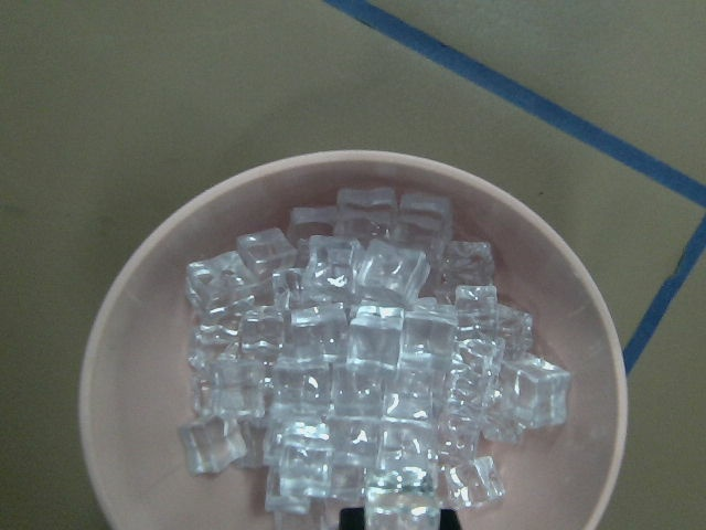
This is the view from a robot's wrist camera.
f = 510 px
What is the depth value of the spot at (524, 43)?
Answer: From the lens, the spot at (524, 43) is about 26.0 cm away.
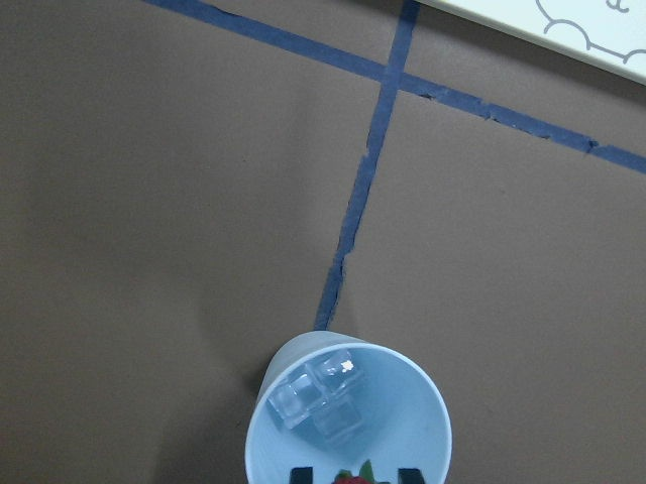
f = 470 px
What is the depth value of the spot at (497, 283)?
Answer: From the lens, the spot at (497, 283) is about 26.8 cm away.
